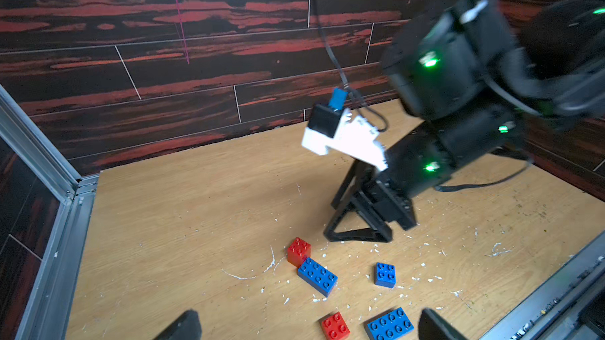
**To grab the red square lego brick at pixel (x=335, y=328), do I steer left or right? Reply in plain English.**
The red square lego brick at pixel (x=335, y=328) lies to the gripper's right.

**What forward distance along the approach axis separates the fingertips from the red square lego brick at pixel (x=335, y=328) in centimetres? Reply in plain English.**
In the gripper's forward direction, the gap from the tips to the red square lego brick at pixel (x=335, y=328) measures 14.7 cm.

